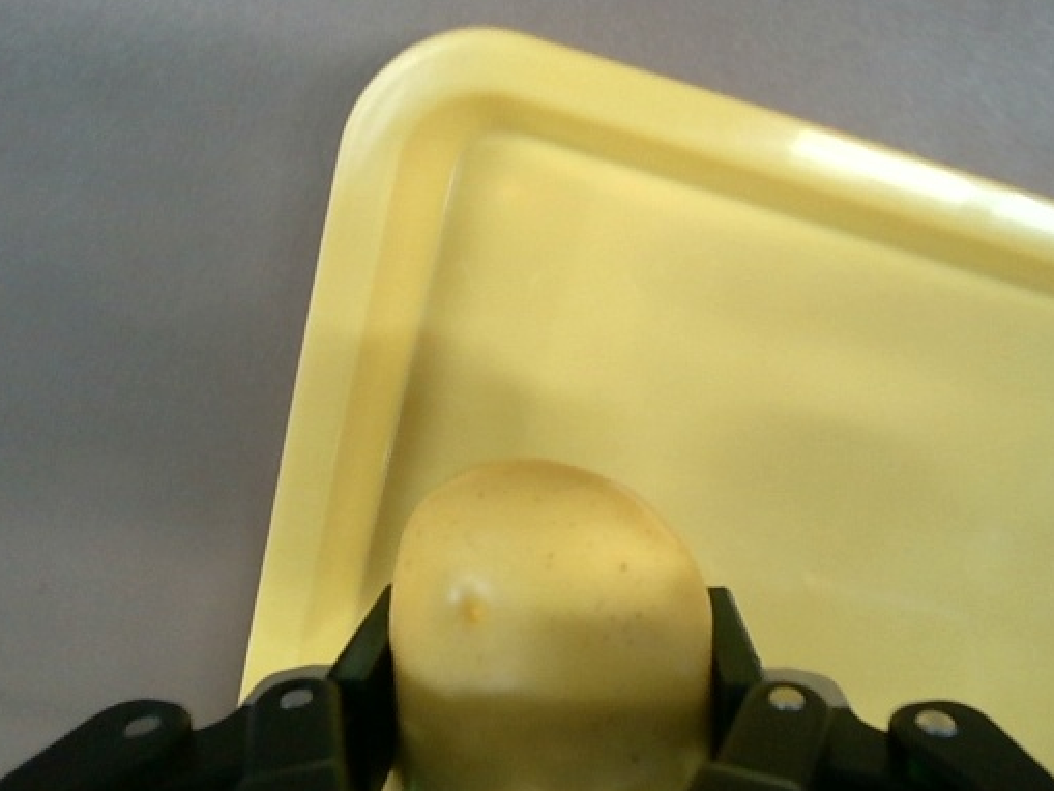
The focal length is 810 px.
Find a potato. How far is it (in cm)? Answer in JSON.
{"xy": [545, 626], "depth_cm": 12.4}
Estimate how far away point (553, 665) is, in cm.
12.3
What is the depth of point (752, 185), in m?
0.22
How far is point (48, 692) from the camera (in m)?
0.28
